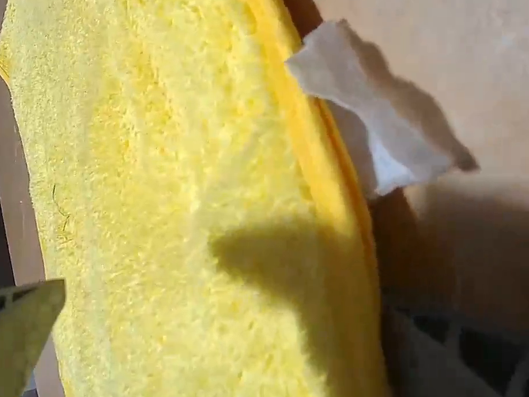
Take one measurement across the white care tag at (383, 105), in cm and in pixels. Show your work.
Real span ≈ 1.7 cm
Endpoints: (340, 133), (416, 86)
Span in the image = √((416 − 340)² + (133 − 86)²) = 89 px
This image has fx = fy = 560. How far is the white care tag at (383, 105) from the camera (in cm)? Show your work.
Depth = focal length × real span / span in the image = 560 × 1.7 / 89 = 10.7 cm
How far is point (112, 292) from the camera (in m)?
0.212
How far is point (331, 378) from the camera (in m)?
0.107
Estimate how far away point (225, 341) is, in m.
0.143
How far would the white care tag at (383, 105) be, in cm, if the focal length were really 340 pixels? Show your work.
Depth = focal length × real span / span in the image = 340 × 1.7 / 89 = 6.5 cm
